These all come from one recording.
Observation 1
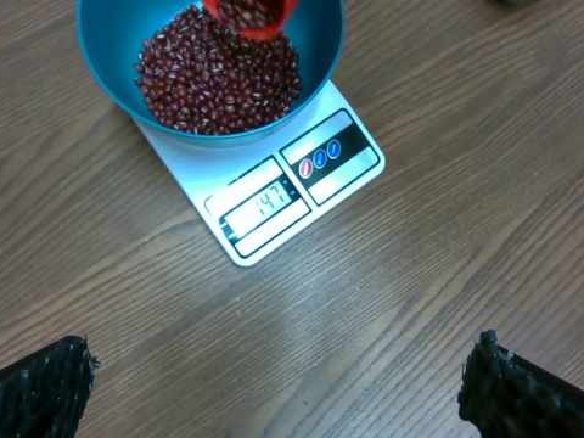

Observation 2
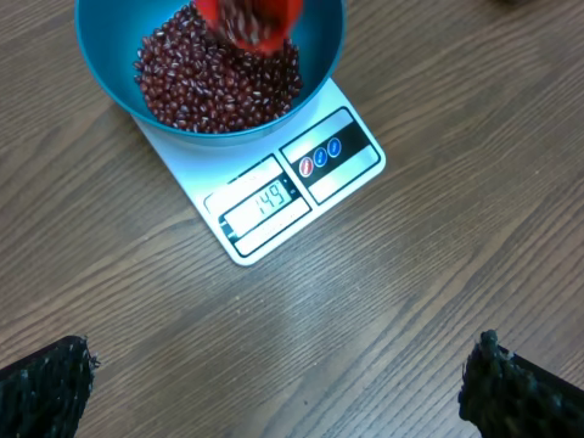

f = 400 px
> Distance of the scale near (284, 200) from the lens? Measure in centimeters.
31.4 cm
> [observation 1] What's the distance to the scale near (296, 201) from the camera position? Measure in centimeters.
31.8 cm
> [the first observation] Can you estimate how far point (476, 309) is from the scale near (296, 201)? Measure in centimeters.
17.7 cm
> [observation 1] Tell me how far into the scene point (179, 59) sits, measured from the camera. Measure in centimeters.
29.0 cm
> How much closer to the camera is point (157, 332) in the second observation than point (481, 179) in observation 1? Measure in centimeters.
4.9 cm
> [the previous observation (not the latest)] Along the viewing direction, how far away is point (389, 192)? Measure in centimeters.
34.4 cm
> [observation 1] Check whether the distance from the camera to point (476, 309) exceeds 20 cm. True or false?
True
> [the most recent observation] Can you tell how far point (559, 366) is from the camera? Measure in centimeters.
32.9 cm
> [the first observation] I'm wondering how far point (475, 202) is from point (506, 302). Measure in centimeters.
8.9 cm
